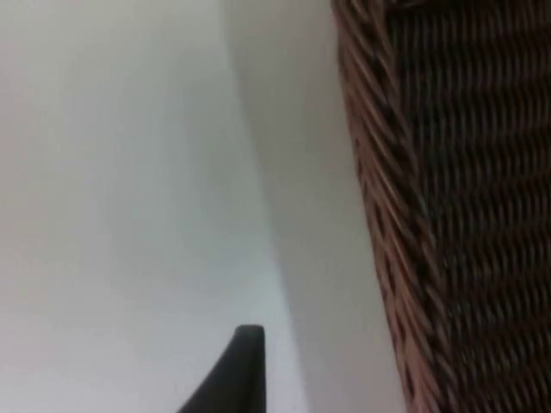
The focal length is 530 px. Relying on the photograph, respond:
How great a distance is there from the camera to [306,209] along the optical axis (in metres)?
0.240

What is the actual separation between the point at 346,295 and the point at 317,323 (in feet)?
0.062

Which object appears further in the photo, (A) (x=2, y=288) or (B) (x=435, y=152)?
(B) (x=435, y=152)

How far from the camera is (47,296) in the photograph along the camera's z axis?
8.12 inches

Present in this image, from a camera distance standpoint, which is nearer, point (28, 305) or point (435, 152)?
point (28, 305)

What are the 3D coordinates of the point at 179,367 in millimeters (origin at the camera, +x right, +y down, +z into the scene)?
(-41, 64, 222)

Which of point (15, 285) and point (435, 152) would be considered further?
point (435, 152)

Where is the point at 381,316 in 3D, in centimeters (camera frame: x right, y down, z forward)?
(4.9, 4.8, 25.1)

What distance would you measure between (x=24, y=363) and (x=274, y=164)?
12.8 centimetres

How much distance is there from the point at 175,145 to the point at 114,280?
6.1 centimetres

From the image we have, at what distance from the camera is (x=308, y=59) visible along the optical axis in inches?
9.47

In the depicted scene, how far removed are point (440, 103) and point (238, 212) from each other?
0.356 feet

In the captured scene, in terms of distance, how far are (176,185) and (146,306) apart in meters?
0.052

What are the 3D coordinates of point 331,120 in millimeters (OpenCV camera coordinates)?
(24, -44, 244)

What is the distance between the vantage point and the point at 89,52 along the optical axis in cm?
21.2

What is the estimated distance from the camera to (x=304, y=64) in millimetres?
240

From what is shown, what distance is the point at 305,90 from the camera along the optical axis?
0.240 m

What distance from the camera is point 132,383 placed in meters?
0.216

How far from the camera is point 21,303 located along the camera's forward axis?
203 mm

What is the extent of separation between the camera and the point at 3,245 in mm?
201

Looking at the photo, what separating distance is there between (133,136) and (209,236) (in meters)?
0.052
